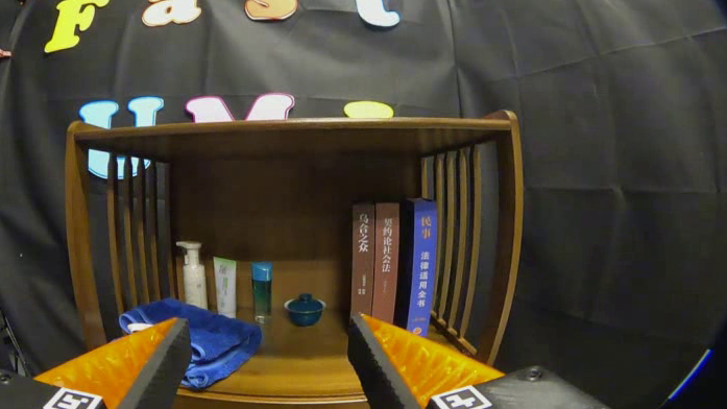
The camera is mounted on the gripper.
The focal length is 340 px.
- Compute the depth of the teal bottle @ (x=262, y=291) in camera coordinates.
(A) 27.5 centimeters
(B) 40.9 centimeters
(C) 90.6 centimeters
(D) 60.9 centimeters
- (D) 60.9 centimeters
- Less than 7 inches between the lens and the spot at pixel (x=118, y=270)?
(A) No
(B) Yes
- (A) No
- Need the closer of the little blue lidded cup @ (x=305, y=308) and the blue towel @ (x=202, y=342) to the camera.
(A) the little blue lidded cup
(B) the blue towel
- (B) the blue towel
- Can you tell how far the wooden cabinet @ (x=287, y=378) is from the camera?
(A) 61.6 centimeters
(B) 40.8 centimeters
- (B) 40.8 centimeters
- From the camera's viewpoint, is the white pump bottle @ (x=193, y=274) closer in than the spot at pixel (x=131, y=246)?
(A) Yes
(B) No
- (B) No
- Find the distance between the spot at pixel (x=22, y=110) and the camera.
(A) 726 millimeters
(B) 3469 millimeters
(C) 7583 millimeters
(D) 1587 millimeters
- (A) 726 millimeters
